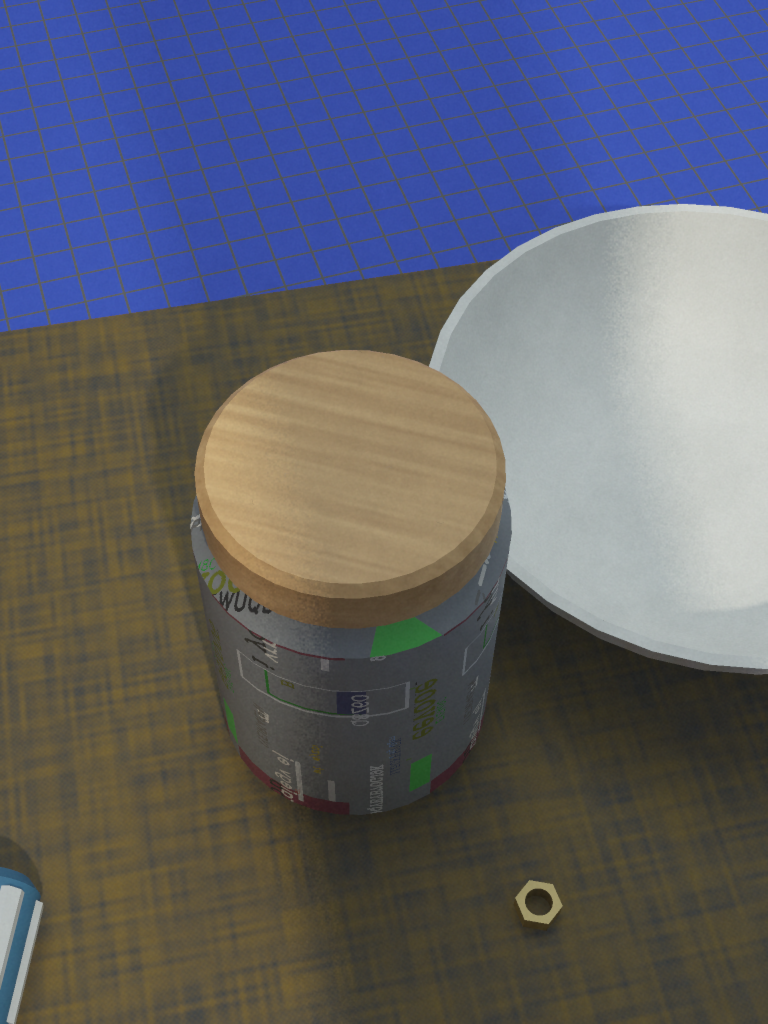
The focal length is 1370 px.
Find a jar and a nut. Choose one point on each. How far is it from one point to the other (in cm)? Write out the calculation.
Jar: at (352, 575), depth ≈ 25.6 cm
Nut: at (544, 893), depth ≈ 32.4 cm
Difference across the image ≈ 9.0 cm
Depth difference = 32.4 - 25.6 = 6.8 cm
Distance = √(difference across the image² + depth difference²) = √(9.0² + 6.8²) = 11.3 cm
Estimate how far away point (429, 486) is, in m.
0.268
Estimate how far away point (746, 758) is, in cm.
34.7
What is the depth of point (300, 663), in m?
0.273
